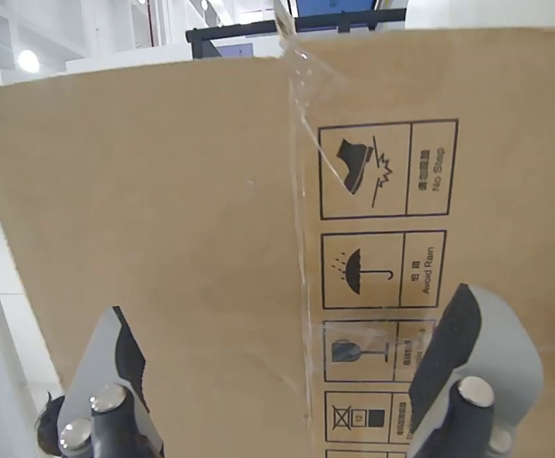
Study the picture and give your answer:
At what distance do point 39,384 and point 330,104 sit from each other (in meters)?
4.275

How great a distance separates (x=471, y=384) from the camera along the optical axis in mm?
66

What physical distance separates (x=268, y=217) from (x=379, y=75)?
6.4cm

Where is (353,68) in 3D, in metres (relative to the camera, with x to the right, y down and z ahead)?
(0.025, -0.053, 0.115)

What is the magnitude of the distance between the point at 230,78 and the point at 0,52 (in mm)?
4186

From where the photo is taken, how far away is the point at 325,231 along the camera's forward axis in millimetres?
127

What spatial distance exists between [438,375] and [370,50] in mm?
105

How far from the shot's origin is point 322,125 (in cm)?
11.9

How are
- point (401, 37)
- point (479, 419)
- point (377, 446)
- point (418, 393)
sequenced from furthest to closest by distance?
point (377, 446)
point (401, 37)
point (418, 393)
point (479, 419)

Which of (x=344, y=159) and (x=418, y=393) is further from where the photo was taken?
(x=344, y=159)

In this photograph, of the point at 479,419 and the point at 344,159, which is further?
the point at 344,159

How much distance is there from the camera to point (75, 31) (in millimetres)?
3922

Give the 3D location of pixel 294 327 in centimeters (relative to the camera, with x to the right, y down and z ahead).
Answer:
(0.6, 4.4, 13.8)

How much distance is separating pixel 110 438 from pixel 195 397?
9.2 cm

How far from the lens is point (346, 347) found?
13.7 cm

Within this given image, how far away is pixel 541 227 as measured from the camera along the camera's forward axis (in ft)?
0.387

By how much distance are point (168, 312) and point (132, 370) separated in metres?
0.048

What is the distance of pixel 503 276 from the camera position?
0.404 feet

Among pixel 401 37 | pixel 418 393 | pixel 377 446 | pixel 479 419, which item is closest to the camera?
pixel 479 419

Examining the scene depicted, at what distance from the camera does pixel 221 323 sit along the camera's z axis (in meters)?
0.140

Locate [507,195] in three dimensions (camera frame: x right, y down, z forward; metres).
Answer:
(0.086, -0.012, 0.117)

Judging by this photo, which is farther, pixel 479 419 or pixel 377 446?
pixel 377 446

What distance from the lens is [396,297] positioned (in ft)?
0.426
